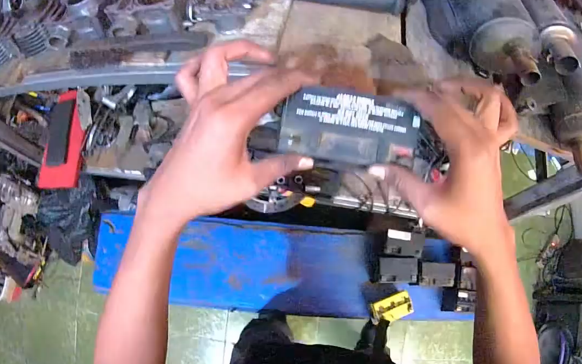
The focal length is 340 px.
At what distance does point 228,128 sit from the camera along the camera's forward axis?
0.233 meters

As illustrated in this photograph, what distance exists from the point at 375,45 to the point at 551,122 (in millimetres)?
310

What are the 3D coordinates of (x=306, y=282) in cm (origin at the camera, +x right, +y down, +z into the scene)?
(4.4, 28.5, 92.8)

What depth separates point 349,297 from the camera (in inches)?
35.97

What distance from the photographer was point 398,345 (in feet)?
4.407

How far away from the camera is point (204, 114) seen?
243 mm

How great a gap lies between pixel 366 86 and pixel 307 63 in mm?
88

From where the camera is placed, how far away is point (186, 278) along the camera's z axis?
923 mm

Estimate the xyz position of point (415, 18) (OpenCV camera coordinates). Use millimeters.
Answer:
(202, -287, 498)

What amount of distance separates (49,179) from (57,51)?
2.353 feet

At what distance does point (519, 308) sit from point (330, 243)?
0.720m

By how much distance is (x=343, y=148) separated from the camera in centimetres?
27.9

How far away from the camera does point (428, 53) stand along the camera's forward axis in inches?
18.40

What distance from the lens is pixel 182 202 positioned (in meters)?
0.258

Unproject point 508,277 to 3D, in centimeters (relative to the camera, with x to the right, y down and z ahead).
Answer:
(20.0, 8.1, 25.4)

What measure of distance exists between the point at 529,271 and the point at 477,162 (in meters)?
1.735

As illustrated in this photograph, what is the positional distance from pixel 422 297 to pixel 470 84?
0.779m

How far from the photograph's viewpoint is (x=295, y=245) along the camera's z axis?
978 mm
